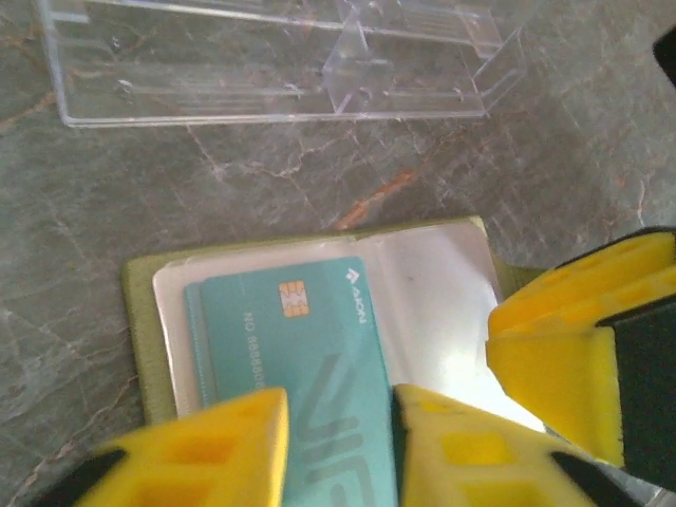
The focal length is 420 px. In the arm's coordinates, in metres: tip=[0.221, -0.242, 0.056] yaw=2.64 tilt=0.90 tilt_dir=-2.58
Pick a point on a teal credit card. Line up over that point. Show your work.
Teal credit card: pixel (306, 338)
Where the gripper would land: (263, 401)
Offset right in the image ≈ 0.010 m
Offset up in the image ≈ 0.020 m
Image right, in the arm's axes = (cos(yaw), sin(yaw)) = (cos(2.64), sin(2.64)) = (-0.877, 0.481)
Image up, in the arm's axes = (-sin(yaw), cos(yaw)) = (-0.481, -0.877)
Move = offset right · image right + offset up · image up = 0.010 · (-0.877, 0.481) + 0.020 · (-0.481, -0.877) = (-0.018, -0.013) m
New position = tip + move = (0.221, -0.242) + (-0.018, -0.013) = (0.203, -0.255) m
Length of the move = √((-0.018)² + (-0.013)²) = 0.022 m
Already lined up (within 0.02 m)? 0.022 ≥ 0.02, so no
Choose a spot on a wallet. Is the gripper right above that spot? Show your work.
Wallet: pixel (438, 306)
Where the gripper would land: (263, 401)
Offset right in the image ≈ 0.068 m
Offset up in the image ≈ 0.035 m
Image right, in the arm's axes = (cos(yaw), sin(yaw)) = (cos(2.64), sin(2.64)) = (-0.877, 0.481)
Image up, in the arm's axes = (-sin(yaw), cos(yaw)) = (-0.481, -0.877)
Move = offset right · image right + offset up · image up = 0.068 · (-0.877, 0.481) + 0.035 · (-0.481, -0.877) = (-0.076, 0.002) m
New position = tip + move = (0.221, -0.242) + (-0.076, 0.002) = (0.145, -0.240) m
Length of the move = √((-0.076)² + 0.002²) = 0.076 m
Lined up (within 0.02 m)? 0.076 ≥ 0.02, so no
